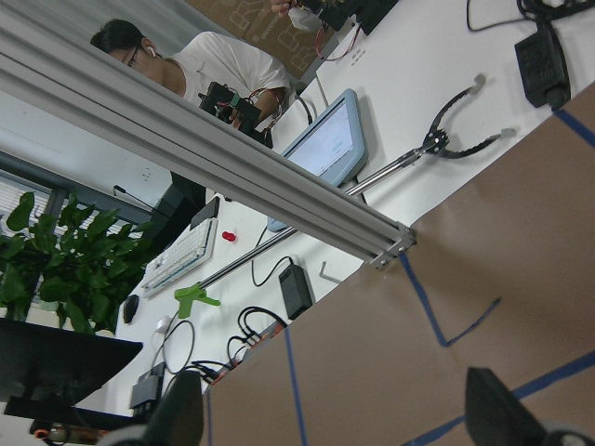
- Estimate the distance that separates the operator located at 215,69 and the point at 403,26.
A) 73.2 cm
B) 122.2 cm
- A)
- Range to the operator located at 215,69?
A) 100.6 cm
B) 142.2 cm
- B)
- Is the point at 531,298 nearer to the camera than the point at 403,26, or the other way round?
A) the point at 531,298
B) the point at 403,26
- A)
